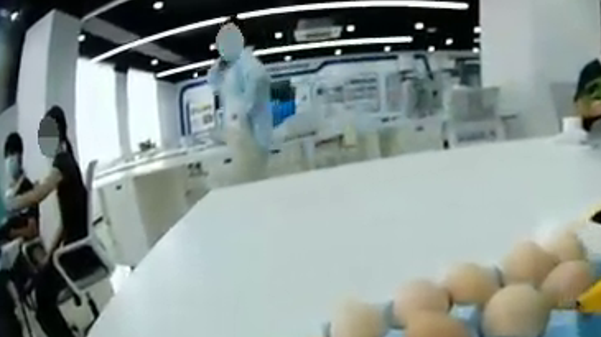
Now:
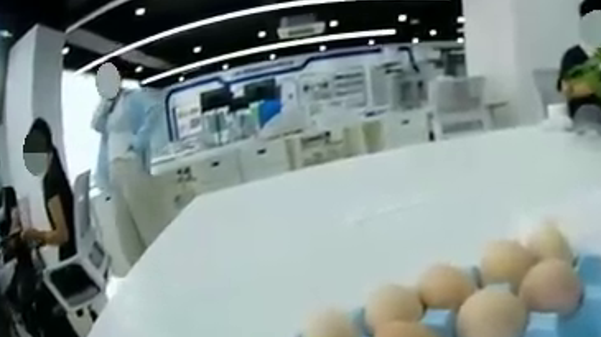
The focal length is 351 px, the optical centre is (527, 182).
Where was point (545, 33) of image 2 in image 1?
[562, 46]
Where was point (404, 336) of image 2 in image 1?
[433, 327]
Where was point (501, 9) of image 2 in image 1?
[518, 20]
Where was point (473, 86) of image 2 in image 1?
[487, 96]
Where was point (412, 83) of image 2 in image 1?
[427, 91]
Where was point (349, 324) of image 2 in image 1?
[379, 316]
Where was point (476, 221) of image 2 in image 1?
[494, 227]
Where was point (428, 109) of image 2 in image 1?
[443, 117]
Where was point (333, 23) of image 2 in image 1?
[350, 28]
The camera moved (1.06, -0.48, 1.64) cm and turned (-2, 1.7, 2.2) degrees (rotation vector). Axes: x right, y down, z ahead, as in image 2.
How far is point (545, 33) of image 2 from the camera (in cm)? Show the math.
In image 1: (562, 46)
Lens distortion: too large to triangulate
Estimated depth ≈ 362.1 cm
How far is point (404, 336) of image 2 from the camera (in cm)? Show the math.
In image 1: (433, 327)
Lens distortion: too large to triangulate
Estimated depth ≈ 16.6 cm
